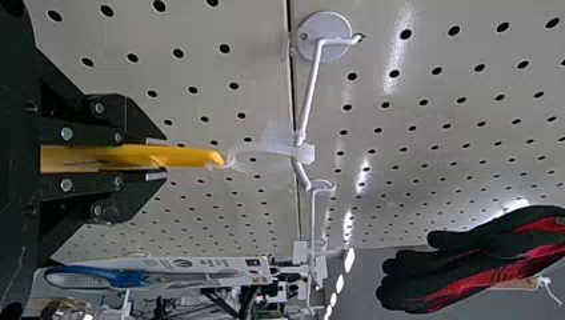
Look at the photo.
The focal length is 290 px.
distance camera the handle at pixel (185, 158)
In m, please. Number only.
0.129

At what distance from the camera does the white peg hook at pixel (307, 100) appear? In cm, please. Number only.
14.4

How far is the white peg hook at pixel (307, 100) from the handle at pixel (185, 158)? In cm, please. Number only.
6.4

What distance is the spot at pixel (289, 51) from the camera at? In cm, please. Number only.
18.1

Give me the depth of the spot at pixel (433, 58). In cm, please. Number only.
18.8

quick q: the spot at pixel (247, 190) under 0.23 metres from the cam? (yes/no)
no

